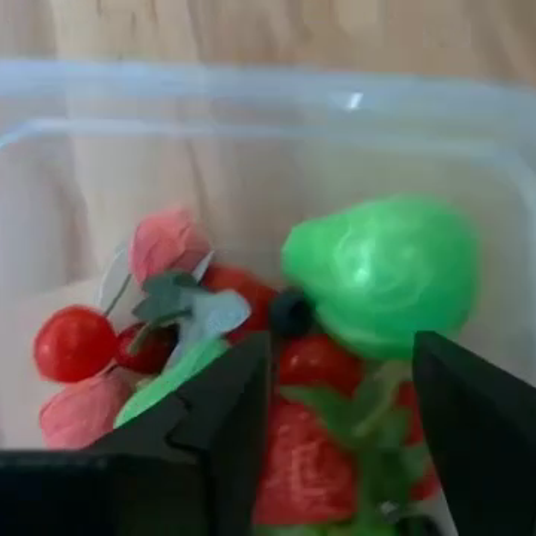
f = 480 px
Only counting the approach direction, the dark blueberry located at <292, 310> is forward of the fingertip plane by 1.0 inches.
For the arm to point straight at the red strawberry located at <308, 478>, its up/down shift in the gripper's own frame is 1.3 inches down.
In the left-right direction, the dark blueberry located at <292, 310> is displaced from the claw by 0.6 inches left.
